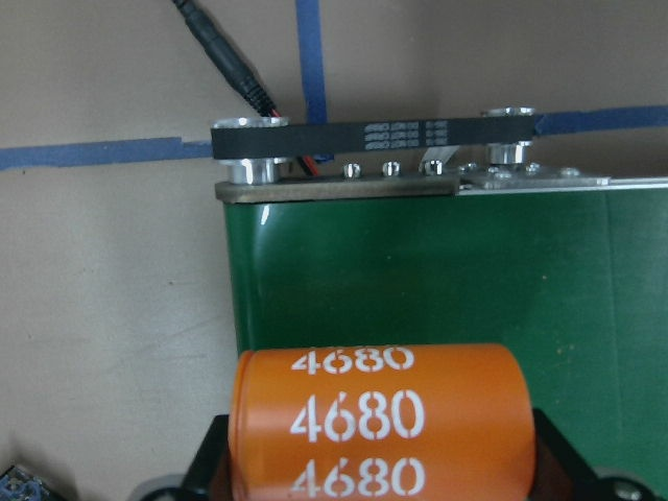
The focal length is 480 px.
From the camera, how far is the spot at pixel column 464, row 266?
Close to 17.0 centimetres.

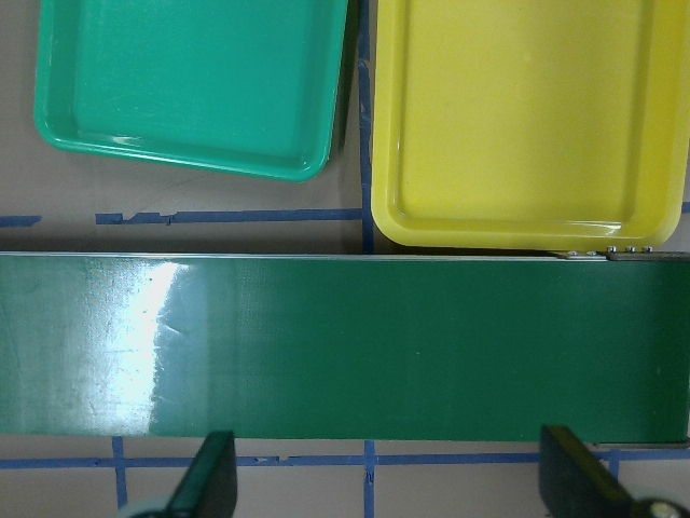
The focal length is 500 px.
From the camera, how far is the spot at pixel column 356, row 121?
Close to 44.6 centimetres.

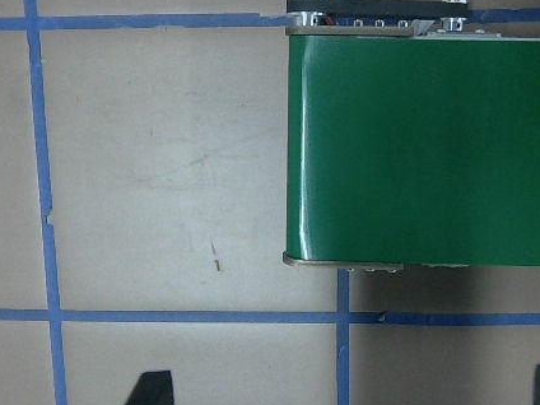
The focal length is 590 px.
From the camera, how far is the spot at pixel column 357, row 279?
Close to 47.9 centimetres.

